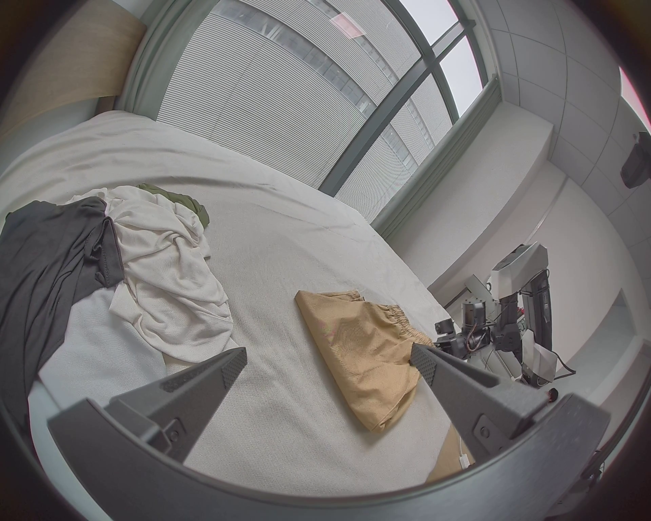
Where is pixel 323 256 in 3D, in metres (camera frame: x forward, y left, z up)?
(0.513, 0.004, 0.012)

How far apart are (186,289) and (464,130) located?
2.48 meters

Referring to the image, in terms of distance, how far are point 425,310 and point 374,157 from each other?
1300 mm

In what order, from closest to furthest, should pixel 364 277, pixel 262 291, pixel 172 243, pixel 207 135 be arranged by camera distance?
pixel 172 243 → pixel 262 291 → pixel 364 277 → pixel 207 135

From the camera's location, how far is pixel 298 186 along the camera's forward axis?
1019 mm

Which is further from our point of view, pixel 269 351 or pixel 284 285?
pixel 284 285

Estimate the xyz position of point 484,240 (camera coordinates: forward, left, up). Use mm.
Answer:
(1701, -1979, 253)

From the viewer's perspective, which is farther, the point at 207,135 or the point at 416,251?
the point at 416,251

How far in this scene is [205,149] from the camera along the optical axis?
1.888 ft

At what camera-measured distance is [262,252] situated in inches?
14.36

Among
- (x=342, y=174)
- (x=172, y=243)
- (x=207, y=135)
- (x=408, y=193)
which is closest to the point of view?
(x=172, y=243)

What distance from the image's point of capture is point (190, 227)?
23.2cm

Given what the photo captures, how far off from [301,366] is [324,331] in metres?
0.06

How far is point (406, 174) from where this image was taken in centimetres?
164.4

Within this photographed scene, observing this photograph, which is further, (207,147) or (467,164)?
(467,164)

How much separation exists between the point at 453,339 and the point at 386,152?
5.159 ft

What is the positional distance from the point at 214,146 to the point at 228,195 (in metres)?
0.52

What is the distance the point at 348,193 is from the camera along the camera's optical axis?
5.055 feet

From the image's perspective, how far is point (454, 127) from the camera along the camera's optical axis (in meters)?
1.30

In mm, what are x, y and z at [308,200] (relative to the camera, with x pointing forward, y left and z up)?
(869, 84, 311)

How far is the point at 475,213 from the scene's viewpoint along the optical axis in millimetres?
1479

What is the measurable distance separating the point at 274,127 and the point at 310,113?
271 millimetres

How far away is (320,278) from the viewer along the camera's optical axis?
423 millimetres
